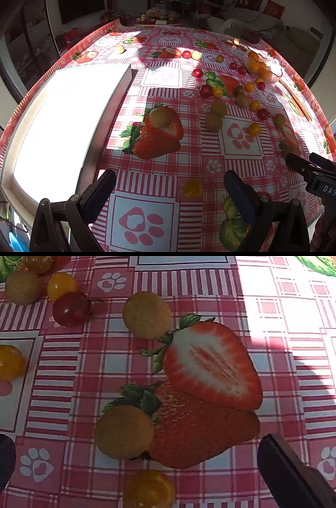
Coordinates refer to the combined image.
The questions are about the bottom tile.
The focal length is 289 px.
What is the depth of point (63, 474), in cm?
13.2
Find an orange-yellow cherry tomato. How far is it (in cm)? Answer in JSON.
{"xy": [150, 492], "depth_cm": 11.0}
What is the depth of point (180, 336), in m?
0.163
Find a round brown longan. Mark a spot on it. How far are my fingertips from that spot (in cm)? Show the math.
Where the fingertips would meet: at (137, 433), depth ≈ 12.9 cm
Round brown longan: at (123, 431), depth ≈ 12.0 cm
Forward = object depth - fingertip depth = 12.0 - 12.9 = -0.9 cm
Right of the fingertips ≈ -0.6 cm
Down from the fingertips ≈ -0.4 cm
Total distance = sqrt(forward^2 + right^2 + down^2) = sqrt((-0.9)^2 + (-0.6)^2 + (-0.4)^2) = 1.2 cm
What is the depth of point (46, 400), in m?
0.153
